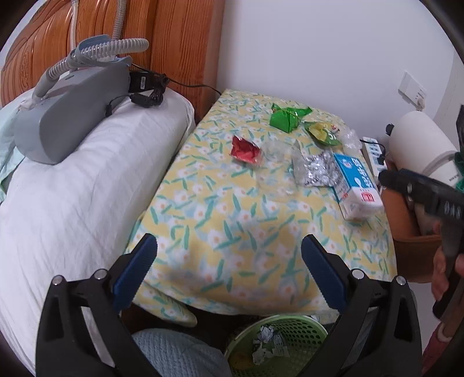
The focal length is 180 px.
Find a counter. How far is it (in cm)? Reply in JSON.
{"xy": [261, 226], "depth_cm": 20.5}
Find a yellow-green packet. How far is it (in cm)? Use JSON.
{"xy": [323, 133], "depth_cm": 31.7}
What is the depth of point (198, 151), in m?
0.277
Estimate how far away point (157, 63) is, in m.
0.320
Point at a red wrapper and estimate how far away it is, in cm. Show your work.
Pixel: (245, 149)
Endpoints: (240, 161), (248, 141)
Size in pixels = sqrt((248 - 240)**2 + (161 - 141)**2) = 22 px
Real size ~ 3.1 cm
Depth = focal length * real size / size in pixels = 180 * 3.1 / 22 = 25.4 cm
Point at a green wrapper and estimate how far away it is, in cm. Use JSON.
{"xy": [286, 115], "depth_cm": 32.9}
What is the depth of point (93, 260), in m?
0.132
